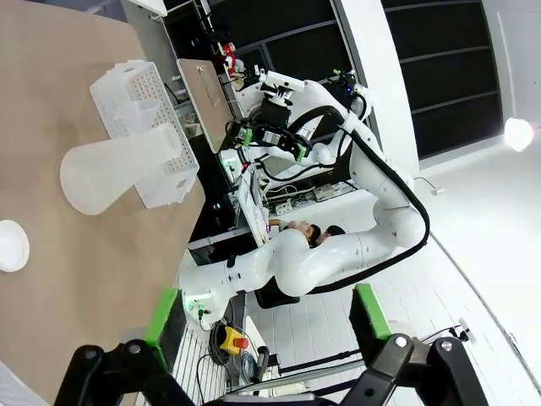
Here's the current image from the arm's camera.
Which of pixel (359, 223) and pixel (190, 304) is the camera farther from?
The farther one is pixel (359, 223).

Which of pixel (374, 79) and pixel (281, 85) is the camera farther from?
The farther one is pixel (374, 79).

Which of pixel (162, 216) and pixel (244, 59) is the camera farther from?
The farther one is pixel (244, 59).

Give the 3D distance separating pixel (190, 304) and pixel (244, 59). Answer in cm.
Approximately 402.4 centimetres.

